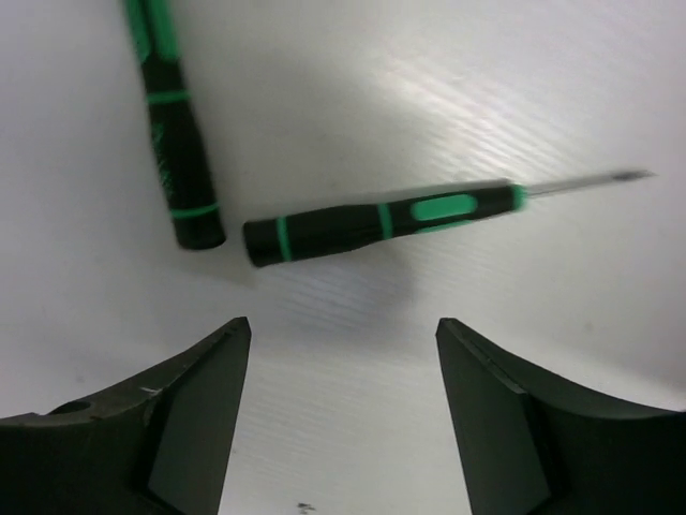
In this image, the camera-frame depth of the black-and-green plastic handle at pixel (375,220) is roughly 5.7 inches.
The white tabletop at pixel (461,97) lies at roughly 5.4 inches from the camera.
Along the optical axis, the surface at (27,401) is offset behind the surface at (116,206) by 1.4 inches.
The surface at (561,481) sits 2.6 inches from the camera.
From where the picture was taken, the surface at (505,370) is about 3.7 inches away.
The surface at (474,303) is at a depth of 6.8 inches.
